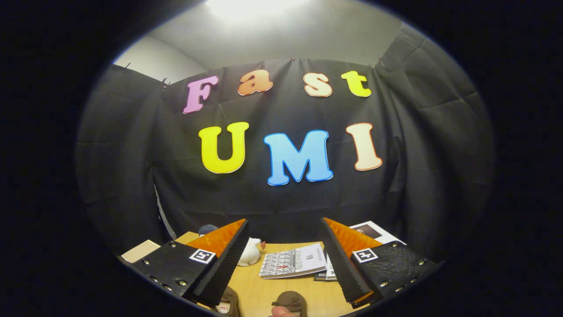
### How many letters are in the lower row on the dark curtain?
There are three letters in the lower row.

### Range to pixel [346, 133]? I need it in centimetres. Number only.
79.7

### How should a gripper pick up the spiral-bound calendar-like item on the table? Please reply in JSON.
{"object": "spiral-bound calendar-like item", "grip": "pinch it gently by an edge", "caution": "avoid bending the pages or pulling on the binding"}

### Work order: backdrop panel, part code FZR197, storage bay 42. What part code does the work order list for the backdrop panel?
The part code listed is FZR197.

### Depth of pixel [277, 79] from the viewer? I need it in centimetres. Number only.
81.6

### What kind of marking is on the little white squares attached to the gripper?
They carry black-and-white square patterns that look like fiducial tags.

